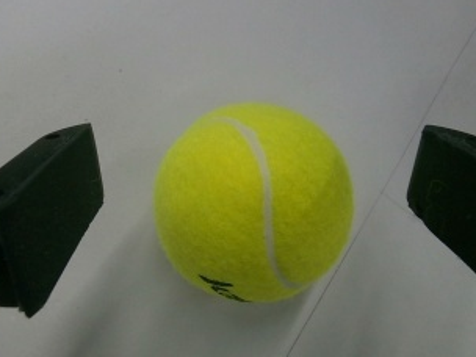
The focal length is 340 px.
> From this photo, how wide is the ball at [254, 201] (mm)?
59 millimetres
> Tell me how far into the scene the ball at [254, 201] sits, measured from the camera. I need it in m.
0.086 metres
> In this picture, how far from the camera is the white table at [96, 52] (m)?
0.167 metres
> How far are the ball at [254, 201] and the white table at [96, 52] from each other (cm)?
12.8 centimetres
